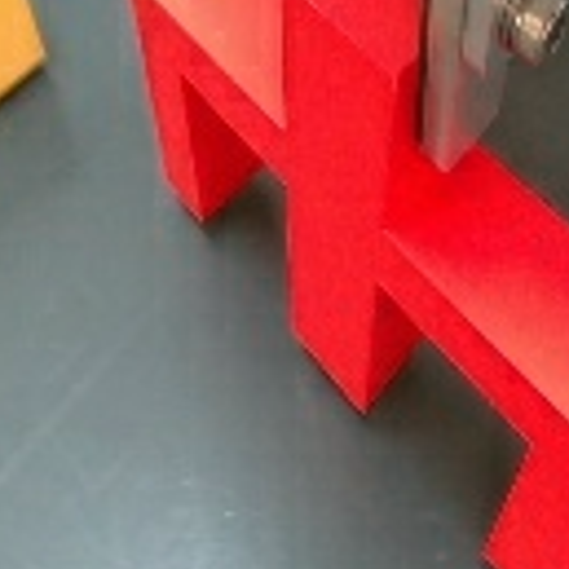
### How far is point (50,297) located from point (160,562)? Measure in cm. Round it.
8 cm

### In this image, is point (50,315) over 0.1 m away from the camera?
yes

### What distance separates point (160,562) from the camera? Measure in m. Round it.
0.20 m

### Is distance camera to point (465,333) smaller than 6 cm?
no

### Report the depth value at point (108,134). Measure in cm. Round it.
26 cm

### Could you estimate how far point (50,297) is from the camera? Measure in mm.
234 mm

